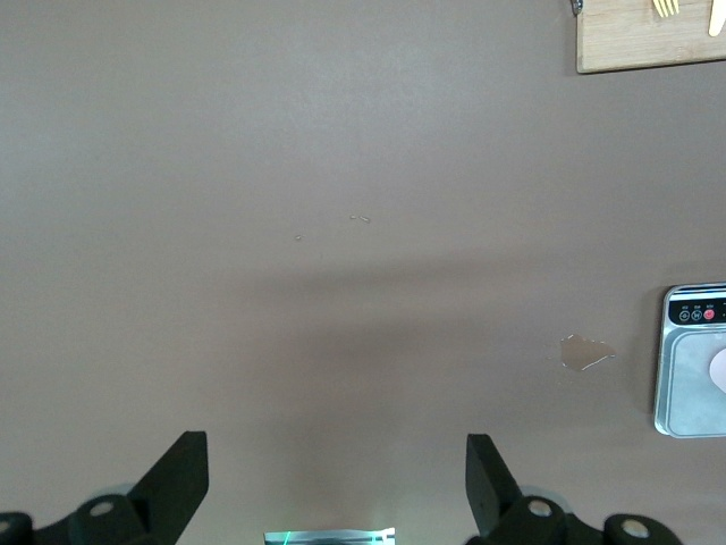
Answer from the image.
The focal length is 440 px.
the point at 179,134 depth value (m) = 0.519
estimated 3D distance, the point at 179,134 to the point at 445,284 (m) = 0.369
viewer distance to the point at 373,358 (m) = 0.581
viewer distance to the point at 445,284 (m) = 0.554
